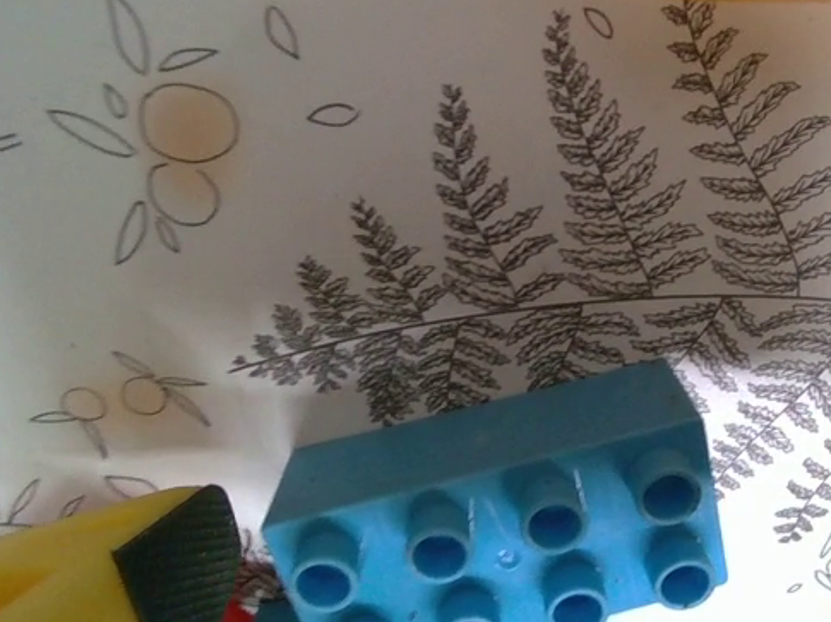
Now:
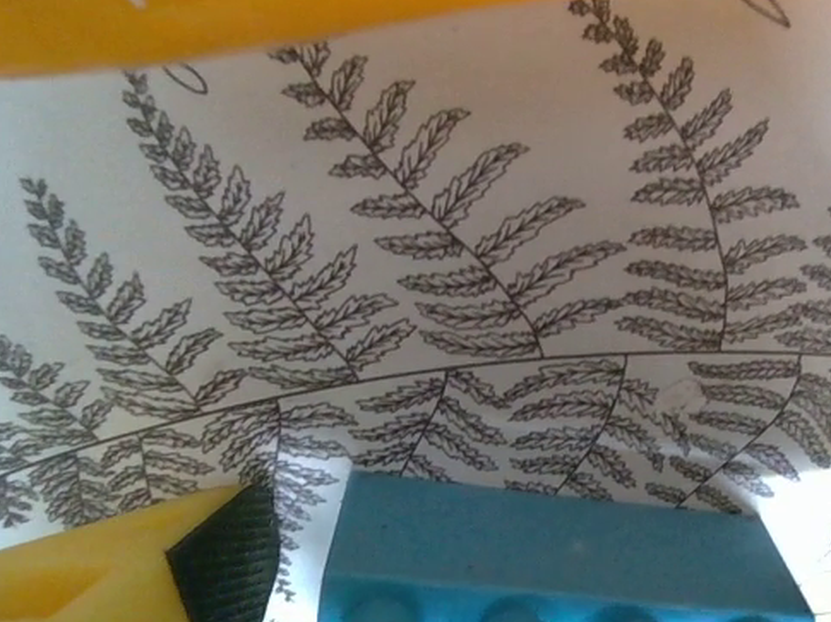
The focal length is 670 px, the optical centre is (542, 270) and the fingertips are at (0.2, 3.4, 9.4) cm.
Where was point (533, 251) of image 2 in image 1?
[815, 205]
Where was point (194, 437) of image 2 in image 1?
[503, 330]
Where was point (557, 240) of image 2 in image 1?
out of view
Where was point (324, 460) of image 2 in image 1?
[602, 364]
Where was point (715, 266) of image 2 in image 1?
out of view
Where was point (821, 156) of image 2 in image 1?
out of view
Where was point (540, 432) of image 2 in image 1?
[778, 362]
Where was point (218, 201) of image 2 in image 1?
[591, 127]
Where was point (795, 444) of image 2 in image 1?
out of view
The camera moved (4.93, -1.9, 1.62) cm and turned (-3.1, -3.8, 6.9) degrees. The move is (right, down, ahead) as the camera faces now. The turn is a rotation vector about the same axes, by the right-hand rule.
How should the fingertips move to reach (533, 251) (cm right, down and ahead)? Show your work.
Same point in image 1: (815, 205)
Lens distortion: small
With the camera's turn undone = (815, 205) rotated by (3.1, 3.8, -6.9) degrees = (858, 129)
Shift in x = 858 - 533 = 325 px
Pixels from centre = 858 - 542 = 316 px
Depth = (focal length × move right - pixels from centre × move ahead) / shift = (670 × 4.93 - 316 × 1.62) / 325 = (3303.1 - 511.92) / 325 = 2791.18 / 325 = 8.6 cm
Right of the camera = (x - centre x) × depth / focal length = (533 - 542) × 8.6 / 670 = -0.1 cm
Down from the camera = (y - centre y) × depth / focal length = (251 - 270) × 8.6 / 670 = -0.2 cm
From the fingertips = (right, down, depth) - fingertips = (-0.1, -0.2, 8.6) - (0.2, 3.4, 9.4) = (-0.3, -3.6, -0.8) cm
Would closing now pinch that exact spot? no
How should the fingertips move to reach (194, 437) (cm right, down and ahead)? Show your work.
Same point in image 1: (503, 330)
Lens distortion: small
With the camera's turn undone = (503, 330) rotated by (3.1, 3.8, -6.9) degrees = (553, 295)
Shift in x = 553 - 194 = 359 px
Pixels from centre = 553 - 542 = 11 px
Depth = (focal length × move right - pixels from centre × move ahead) / shift = (670 × 4.93 - 11 × 1.62) / 359 = (3303.1 - 17.82) / 359 = 3285.28 / 359 = 9.2 cm
Right of the camera = (x - centre x) × depth / focal length = (194 - 542) × 9.2 / 670 = -4.8 cm
Down from the camera = (y - centre y) × depth / focal length = (437 - 270) × 9.2 / 670 = 2.3 cm
From the fingertips = (right, down, depth) - fingertips = (-4.8, 2.3, 9.2) - (0.2, 3.4, 9.4) = (-5.0, -1.1, -0.2) cm
Would closing now pinch that exact spot? maybe
